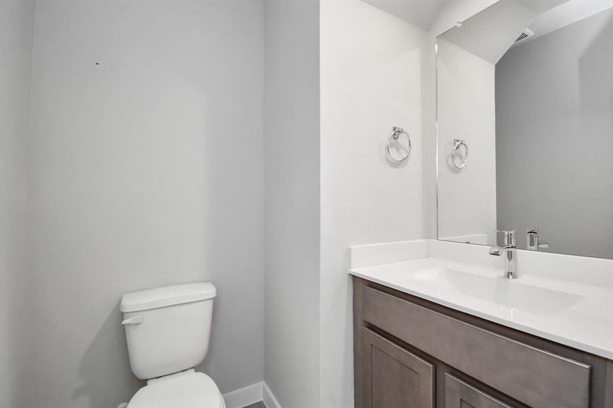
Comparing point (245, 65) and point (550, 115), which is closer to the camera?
point (550, 115)

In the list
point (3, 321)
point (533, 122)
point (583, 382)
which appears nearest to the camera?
point (583, 382)

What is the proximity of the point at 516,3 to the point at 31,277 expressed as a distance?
2.46 m

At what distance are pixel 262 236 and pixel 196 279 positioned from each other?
0.45 metres

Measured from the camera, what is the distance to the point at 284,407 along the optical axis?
1.49 metres

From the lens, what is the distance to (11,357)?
1.04 metres

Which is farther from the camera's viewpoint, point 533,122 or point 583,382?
point 533,122

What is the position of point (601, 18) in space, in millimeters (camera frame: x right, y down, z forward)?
(1051, -663, 987)

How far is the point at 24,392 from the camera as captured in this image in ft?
3.74

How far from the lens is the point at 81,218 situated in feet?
4.33

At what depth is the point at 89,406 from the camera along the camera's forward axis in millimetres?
1328

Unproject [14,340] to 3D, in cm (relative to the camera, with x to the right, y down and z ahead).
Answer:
(-112, 53, 107)

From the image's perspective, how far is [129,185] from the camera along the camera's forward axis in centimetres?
141

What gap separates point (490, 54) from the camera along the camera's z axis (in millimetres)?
1335

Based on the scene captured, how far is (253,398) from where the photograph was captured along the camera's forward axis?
1.71 meters

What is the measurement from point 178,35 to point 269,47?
504mm

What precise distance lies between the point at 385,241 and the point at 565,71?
979 millimetres

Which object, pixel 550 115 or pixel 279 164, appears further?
pixel 279 164

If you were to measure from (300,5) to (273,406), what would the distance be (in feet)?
7.05

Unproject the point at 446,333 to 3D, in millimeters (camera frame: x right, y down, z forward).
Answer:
(440, 407, 870)

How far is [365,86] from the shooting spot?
131cm

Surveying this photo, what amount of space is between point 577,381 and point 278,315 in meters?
1.25

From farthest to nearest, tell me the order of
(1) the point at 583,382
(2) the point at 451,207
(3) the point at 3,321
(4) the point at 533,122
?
(2) the point at 451,207
(4) the point at 533,122
(3) the point at 3,321
(1) the point at 583,382
